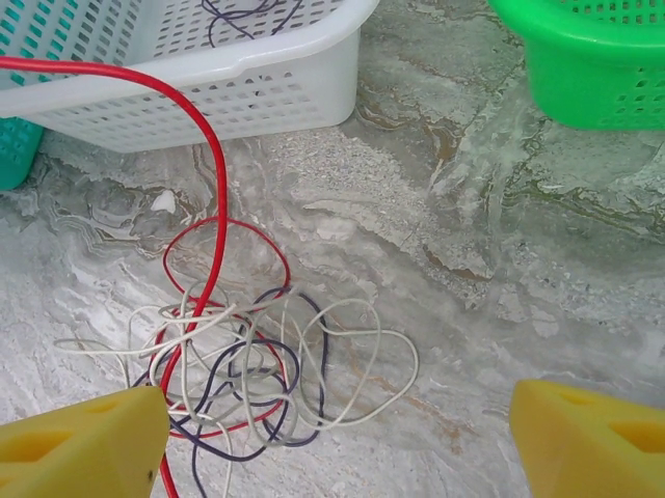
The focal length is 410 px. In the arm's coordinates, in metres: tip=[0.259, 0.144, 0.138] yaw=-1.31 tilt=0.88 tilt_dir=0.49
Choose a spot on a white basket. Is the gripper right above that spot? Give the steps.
White basket: pixel (287, 80)
Where the gripper would land: (405, 412)
Offset right in the image ~ -0.035 m
Offset up in the image ~ 0.154 m
Image right, in the arm's axes = (cos(yaw), sin(yaw)) = (cos(-1.31), sin(-1.31)) = (0.258, -0.966)
Image up, in the arm's axes = (-sin(yaw), cos(yaw)) = (0.966, 0.258)
Move = offset right * image right + offset up * image up = -0.035 * (0.258, -0.966) + 0.154 * (0.966, 0.258) = (0.140, 0.074) m
New position = tip + move = (0.259, 0.144) + (0.140, 0.074) = (0.399, 0.218) m
Length of the move = sqrt(0.140**2 + 0.074**2) = 0.158 m
Lined up (within 0.02 m)? 0.158 >= 0.02, so no
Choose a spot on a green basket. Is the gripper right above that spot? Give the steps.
Green basket: pixel (594, 52)
Where the gripper would land: (405, 412)
Offset right in the image ~ 0.087 m
Offset up in the image ~ 0.113 m
Image right, in the arm's axes = (cos(yaw), sin(yaw)) = (cos(-1.31), sin(-1.31)) = (0.258, -0.966)
Image up, in the arm's axes = (-sin(yaw), cos(yaw)) = (0.966, 0.258)
Move = offset right * image right + offset up * image up = 0.087 * (0.258, -0.966) + 0.113 * (0.966, 0.258) = (0.132, -0.055) m
New position = tip + move = (0.259, 0.144) + (0.132, -0.055) = (0.391, 0.089) m
Length of the move = sqrt(0.132**2 + (-0.055)**2) = 0.143 m
Lined up (within 0.02 m)? 0.143 >= 0.02, so no
